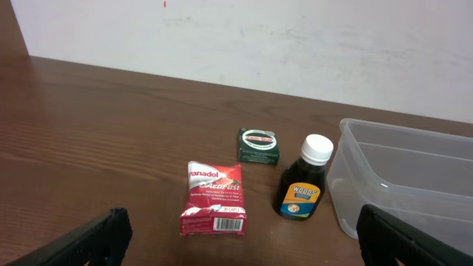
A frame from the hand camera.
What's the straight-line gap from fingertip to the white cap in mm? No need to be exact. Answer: Around 166 mm, I'd say.
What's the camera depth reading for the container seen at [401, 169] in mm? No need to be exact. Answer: Maybe 362 mm.
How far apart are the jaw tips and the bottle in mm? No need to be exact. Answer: Distance is 186 mm.
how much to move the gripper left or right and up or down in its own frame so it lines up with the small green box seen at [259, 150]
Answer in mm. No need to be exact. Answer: You'd move 31 mm right and 113 mm down.
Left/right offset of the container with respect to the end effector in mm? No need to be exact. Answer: About 248 mm right.
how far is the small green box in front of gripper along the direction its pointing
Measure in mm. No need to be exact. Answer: Roughly 248 mm ahead of the tips.
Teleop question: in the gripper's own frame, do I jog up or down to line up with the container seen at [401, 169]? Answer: Shift down.
